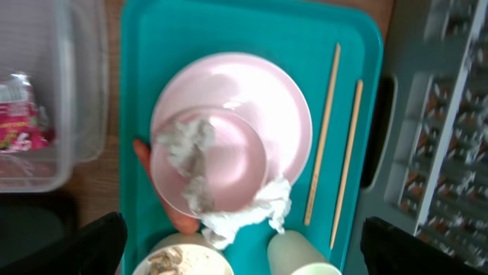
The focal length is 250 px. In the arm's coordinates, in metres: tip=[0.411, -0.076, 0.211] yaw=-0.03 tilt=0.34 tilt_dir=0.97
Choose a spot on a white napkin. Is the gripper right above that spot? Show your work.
White napkin: at (187, 141)
Where the gripper would land: (213, 144)
Offset right in the image: about -0.026 m
Offset up in the image: about 0.003 m
Image right, in the arm's axes = (cos(yaw), sin(yaw)) = (cos(-0.03), sin(-0.03)) = (1.000, -0.030)
Image up, in the arm's axes = (-sin(yaw), cos(yaw)) = (0.030, 1.000)
Move = offset right * image right + offset up * image up = -0.026 * (1.000, -0.030) + 0.003 * (0.030, 1.000) = (-0.026, 0.004) m
New position = tip + move = (0.411, -0.076) + (-0.026, 0.004) = (0.385, -0.072) m
Distance to move = sqrt((-0.026)^2 + 0.004^2) = 0.026 m
Lined up (within 0.02 m)? 0.026 >= 0.02, so no
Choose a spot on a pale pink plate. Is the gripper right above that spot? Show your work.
Pale pink plate: at (232, 81)
Where the gripper would land: (213, 144)
Offset right in the image: about 0.025 m
Offset up in the image: about 0.065 m
Image right, in the arm's axes = (cos(yaw), sin(yaw)) = (cos(-0.03), sin(-0.03)) = (1.000, -0.030)
Image up, in the arm's axes = (-sin(yaw), cos(yaw)) = (0.030, 1.000)
Move = offset right * image right + offset up * image up = 0.025 * (1.000, -0.030) + 0.065 * (0.030, 1.000) = (0.027, 0.064) m
New position = tip + move = (0.411, -0.076) + (0.027, 0.064) = (0.438, -0.012) m
Distance to move = sqrt(0.027^2 + 0.064^2) = 0.069 m
Lined up (within 0.02 m)? 0.069 >= 0.02, so no
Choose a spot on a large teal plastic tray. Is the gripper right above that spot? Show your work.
Large teal plastic tray: at (177, 30)
Where the gripper would land: (213, 144)
Offset right in the image: about -0.037 m
Offset up in the image: about 0.119 m
Image right, in the arm's axes = (cos(yaw), sin(yaw)) = (cos(-0.03), sin(-0.03)) = (1.000, -0.030)
Image up, in the arm's axes = (-sin(yaw), cos(yaw)) = (0.030, 1.000)
Move = offset right * image right + offset up * image up = -0.037 * (1.000, -0.030) + 0.119 * (0.030, 1.000) = (-0.033, 0.120) m
New position = tip + move = (0.411, -0.076) + (-0.033, 0.120) = (0.378, 0.044) m
Distance to move = sqrt((-0.033)^2 + 0.120^2) = 0.124 m
Lined up (within 0.02 m)? 0.124 >= 0.02, so no
